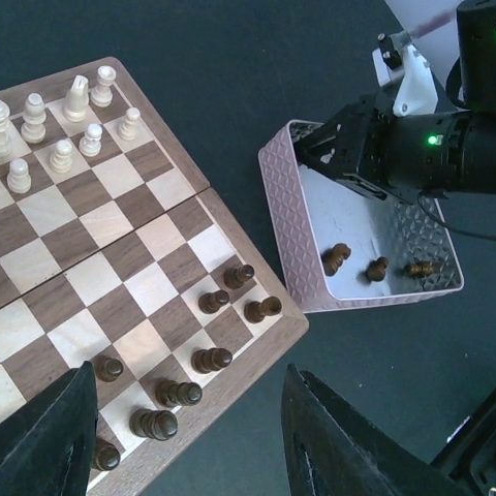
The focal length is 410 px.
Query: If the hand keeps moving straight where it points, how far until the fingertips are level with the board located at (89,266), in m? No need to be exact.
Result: Estimated 0.18 m.
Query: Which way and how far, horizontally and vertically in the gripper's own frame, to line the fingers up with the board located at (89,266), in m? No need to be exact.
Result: You'd move 0.07 m left and 0.06 m down.
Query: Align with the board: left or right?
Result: Left, I think.
